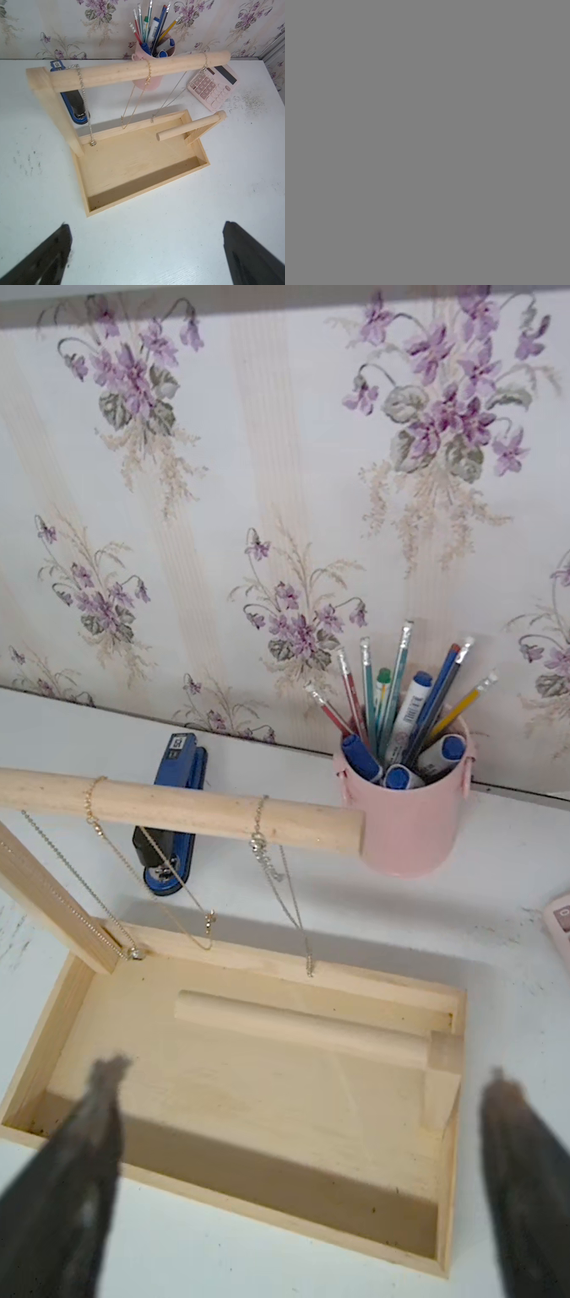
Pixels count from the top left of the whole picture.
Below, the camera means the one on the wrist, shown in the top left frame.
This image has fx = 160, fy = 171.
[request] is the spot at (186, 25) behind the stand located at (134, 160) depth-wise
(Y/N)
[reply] Y
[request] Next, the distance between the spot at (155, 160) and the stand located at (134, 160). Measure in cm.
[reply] 5.4 cm
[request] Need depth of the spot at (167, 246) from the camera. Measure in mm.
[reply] 353 mm
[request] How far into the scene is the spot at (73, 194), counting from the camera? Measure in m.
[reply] 0.346 m
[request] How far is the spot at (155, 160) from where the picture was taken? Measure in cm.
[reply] 40.3 cm
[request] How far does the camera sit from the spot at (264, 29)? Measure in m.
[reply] 0.531 m
